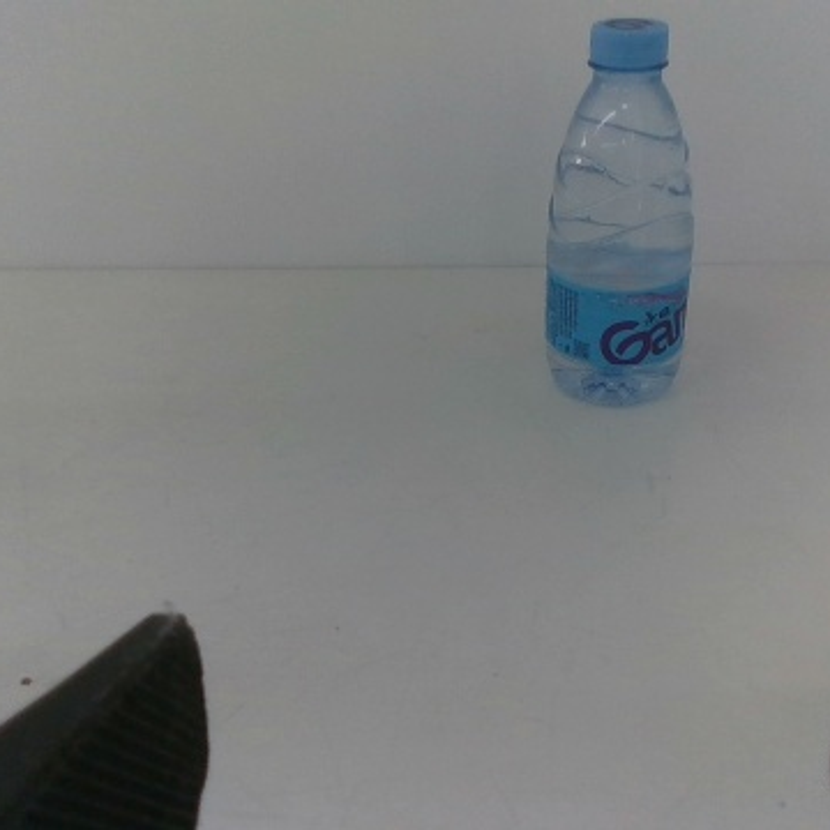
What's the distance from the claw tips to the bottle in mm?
About 347 mm.

